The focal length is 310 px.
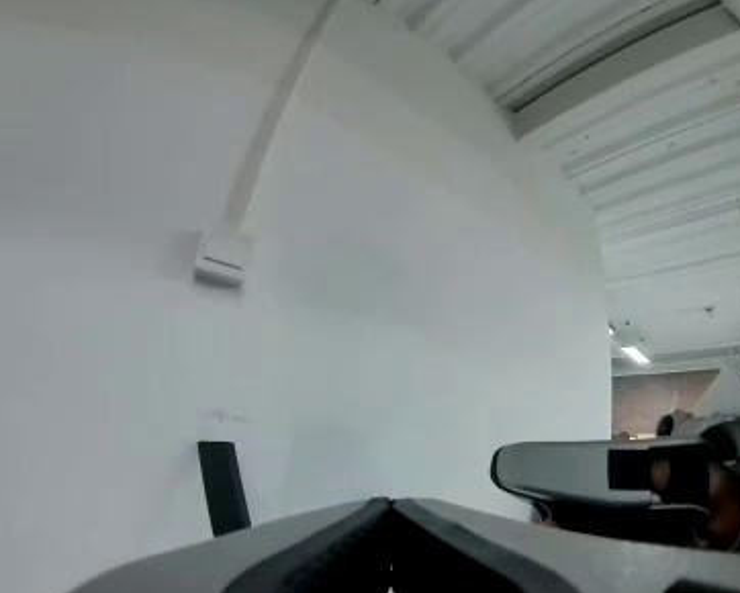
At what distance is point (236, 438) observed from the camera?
0.470 m

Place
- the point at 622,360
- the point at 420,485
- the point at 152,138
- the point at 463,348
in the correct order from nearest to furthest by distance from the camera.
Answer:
the point at 152,138 → the point at 420,485 → the point at 463,348 → the point at 622,360

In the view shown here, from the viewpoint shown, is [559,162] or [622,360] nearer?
[559,162]

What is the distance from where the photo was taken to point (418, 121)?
0.981 metres

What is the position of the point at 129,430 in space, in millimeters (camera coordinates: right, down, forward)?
(-380, 191, 388)

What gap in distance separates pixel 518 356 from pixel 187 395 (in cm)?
95.7

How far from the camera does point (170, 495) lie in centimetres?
38.4

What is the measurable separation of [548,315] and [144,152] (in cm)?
137.6

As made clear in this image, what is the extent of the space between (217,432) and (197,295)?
235 mm

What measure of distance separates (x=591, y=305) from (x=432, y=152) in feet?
4.246

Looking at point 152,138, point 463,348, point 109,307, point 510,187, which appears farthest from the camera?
point 510,187

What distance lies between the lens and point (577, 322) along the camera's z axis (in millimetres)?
1344

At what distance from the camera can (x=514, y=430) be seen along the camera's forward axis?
34.08 inches

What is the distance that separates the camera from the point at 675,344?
4.038 metres

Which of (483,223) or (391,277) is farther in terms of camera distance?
(483,223)

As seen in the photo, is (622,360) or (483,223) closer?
(483,223)

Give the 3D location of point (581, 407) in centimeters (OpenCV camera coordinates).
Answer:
(99.3, 49.2, 118.8)

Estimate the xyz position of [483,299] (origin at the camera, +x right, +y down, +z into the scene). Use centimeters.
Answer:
(35.1, 0.3, 92.6)

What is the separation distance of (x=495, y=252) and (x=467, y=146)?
0.434m

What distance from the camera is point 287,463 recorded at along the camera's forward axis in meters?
0.499

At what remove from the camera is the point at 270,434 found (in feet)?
1.645

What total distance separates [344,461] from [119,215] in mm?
616

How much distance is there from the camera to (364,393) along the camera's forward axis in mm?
623
